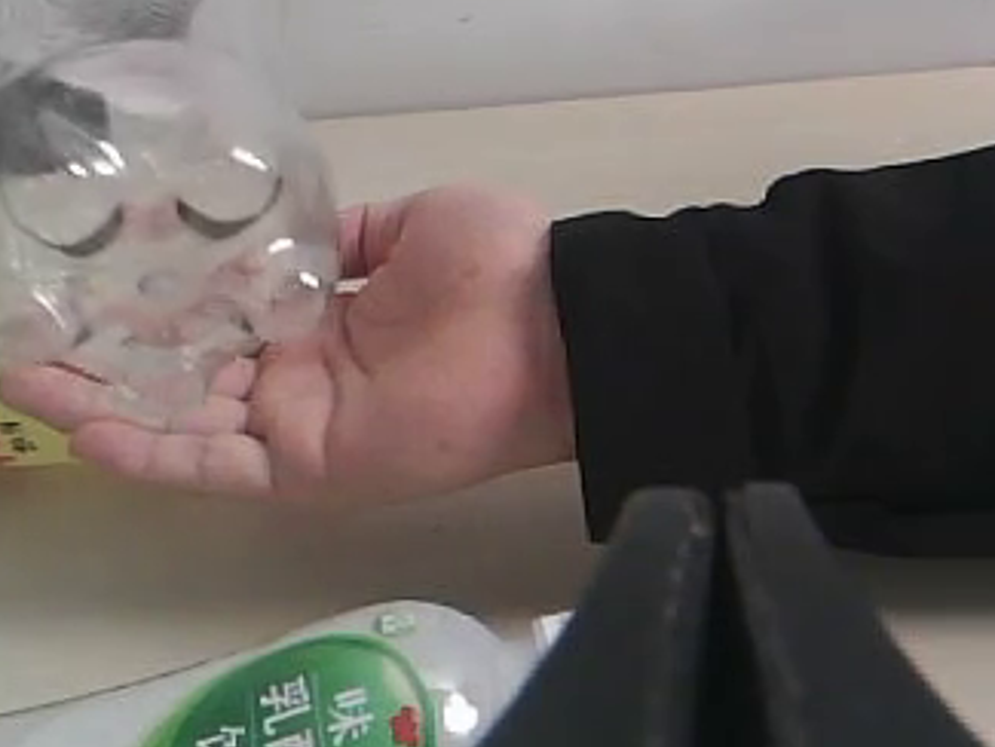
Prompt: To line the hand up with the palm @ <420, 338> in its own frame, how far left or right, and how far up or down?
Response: Left by 6.4 centimeters and down by 8.6 centimeters

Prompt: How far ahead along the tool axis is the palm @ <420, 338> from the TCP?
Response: 22.0 centimeters

